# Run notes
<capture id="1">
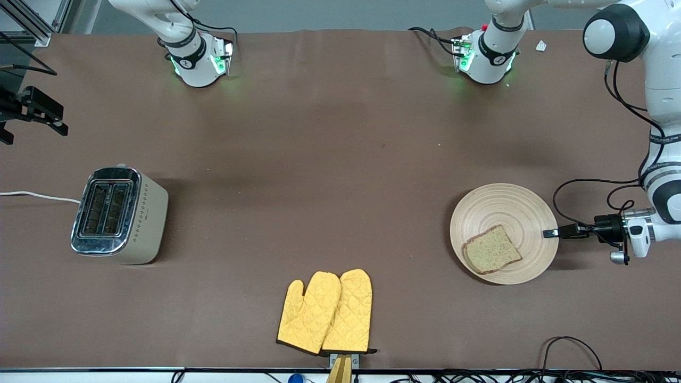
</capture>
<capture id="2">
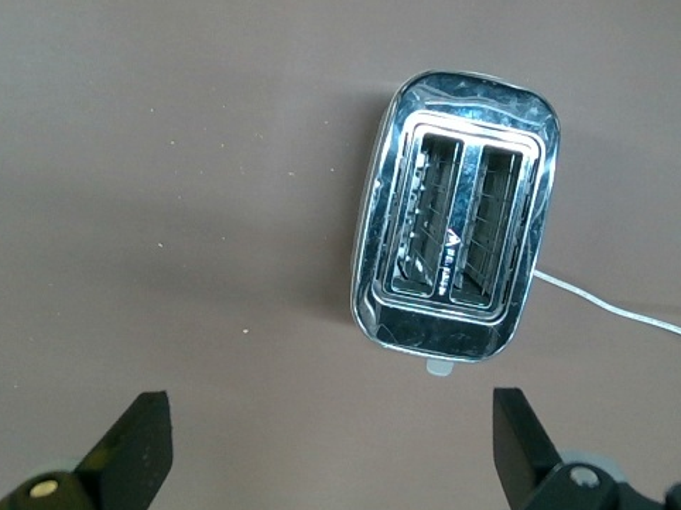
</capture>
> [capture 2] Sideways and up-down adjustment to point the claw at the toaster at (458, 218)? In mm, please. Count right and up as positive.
[+90, +9]
